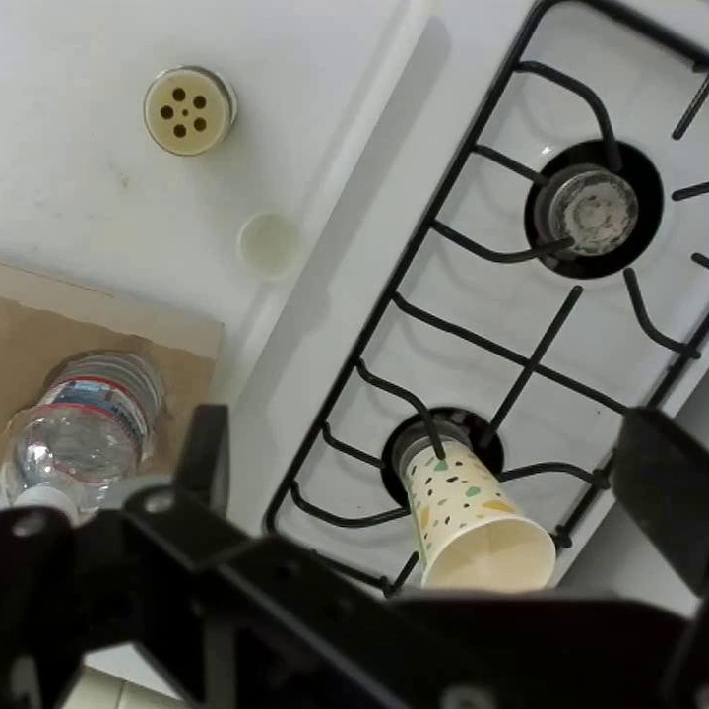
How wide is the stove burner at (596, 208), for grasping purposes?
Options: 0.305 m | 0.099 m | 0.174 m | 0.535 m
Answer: 0.099 m
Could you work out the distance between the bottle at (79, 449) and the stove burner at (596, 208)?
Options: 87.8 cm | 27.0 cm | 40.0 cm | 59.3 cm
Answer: 40.0 cm
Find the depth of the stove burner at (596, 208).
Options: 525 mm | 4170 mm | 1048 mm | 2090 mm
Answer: 525 mm
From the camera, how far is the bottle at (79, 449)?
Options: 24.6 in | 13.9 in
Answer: 13.9 in
